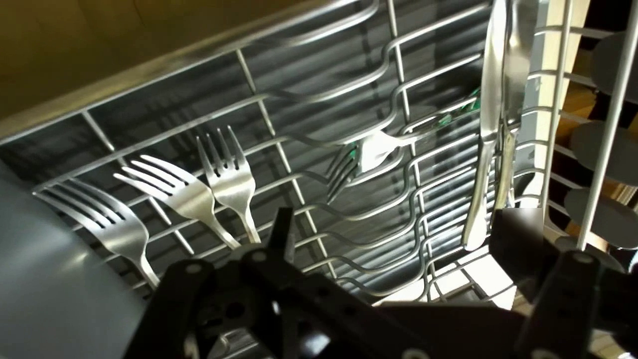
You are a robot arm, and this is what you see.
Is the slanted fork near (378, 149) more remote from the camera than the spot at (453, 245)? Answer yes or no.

no

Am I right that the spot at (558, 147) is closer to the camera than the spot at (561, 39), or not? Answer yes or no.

no

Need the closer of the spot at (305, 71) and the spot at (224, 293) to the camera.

the spot at (224, 293)

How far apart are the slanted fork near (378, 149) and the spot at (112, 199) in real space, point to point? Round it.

16 centimeters

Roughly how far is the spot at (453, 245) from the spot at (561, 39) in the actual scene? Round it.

20 centimeters

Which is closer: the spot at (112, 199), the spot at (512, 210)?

the spot at (512, 210)

